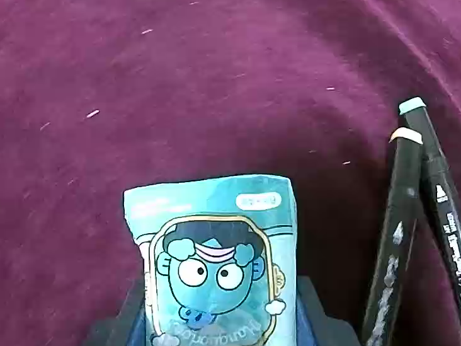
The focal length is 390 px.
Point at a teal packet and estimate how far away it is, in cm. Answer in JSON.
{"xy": [218, 244], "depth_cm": 10.3}
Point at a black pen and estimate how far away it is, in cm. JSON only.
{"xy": [438, 187], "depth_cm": 13.4}
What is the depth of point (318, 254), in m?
0.135
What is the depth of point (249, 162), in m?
0.143
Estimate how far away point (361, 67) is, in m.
0.163
